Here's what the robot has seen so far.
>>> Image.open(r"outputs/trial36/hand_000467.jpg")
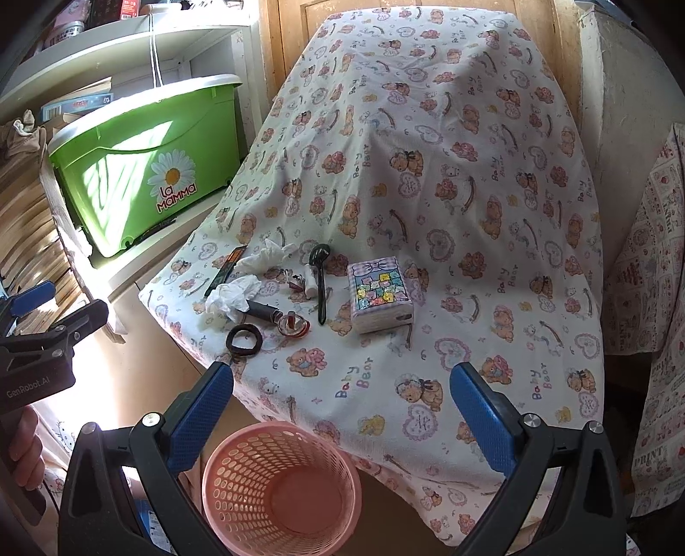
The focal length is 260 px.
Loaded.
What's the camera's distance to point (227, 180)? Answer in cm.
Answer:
55.4 centimeters
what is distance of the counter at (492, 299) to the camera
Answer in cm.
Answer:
25.5 centimeters
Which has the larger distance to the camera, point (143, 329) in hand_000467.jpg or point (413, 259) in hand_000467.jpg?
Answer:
point (143, 329) in hand_000467.jpg
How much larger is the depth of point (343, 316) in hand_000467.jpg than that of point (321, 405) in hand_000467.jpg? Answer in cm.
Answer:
7.1 centimeters
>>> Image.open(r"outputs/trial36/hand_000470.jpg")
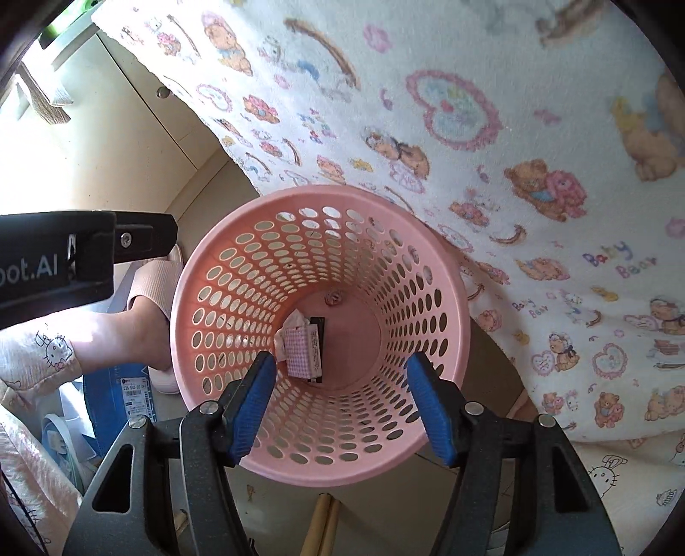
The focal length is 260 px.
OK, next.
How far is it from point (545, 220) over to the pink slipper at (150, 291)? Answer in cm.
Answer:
47.6 centimeters
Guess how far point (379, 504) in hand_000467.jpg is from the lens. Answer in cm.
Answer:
38.8 centimeters
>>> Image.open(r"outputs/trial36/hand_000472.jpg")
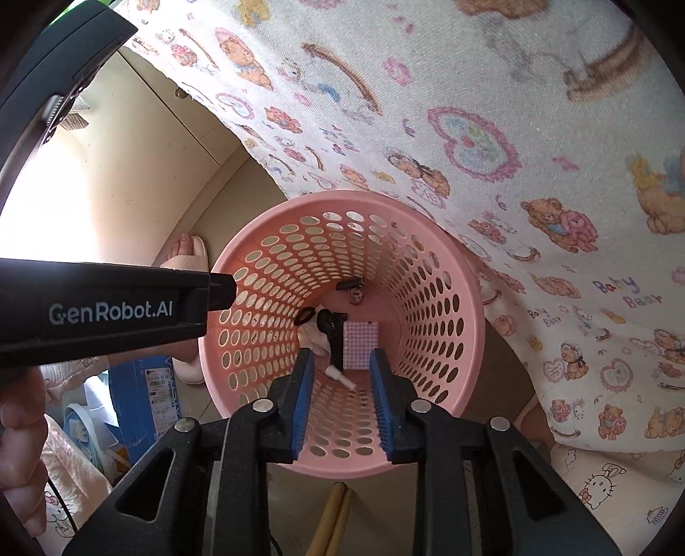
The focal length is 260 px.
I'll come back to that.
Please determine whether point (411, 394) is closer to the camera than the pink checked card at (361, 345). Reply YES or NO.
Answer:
YES
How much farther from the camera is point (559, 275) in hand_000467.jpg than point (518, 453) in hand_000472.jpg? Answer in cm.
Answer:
19.6 centimeters
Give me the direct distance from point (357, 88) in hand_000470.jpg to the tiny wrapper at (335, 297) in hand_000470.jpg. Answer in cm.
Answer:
33.6 centimeters
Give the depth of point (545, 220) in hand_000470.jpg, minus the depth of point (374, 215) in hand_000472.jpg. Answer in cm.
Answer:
-14.8 centimeters
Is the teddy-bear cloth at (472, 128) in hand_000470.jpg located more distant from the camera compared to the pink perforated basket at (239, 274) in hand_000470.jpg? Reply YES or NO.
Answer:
NO
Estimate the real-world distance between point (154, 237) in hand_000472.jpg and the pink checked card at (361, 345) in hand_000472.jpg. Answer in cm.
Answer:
41.1 centimeters
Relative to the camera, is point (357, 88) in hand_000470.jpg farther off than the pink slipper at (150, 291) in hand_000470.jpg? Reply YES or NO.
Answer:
NO
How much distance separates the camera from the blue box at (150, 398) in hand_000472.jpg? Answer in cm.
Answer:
34.9 centimeters
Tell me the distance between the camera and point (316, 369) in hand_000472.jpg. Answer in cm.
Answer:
40.6 centimeters
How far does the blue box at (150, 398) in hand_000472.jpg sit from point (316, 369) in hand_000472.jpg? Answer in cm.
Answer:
31.6 centimeters
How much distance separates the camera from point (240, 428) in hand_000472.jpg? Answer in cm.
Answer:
6.4 centimeters
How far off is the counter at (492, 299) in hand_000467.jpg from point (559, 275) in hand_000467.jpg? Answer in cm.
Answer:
11.4 centimeters
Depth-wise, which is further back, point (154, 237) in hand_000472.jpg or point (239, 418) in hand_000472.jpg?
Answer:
point (154, 237) in hand_000472.jpg
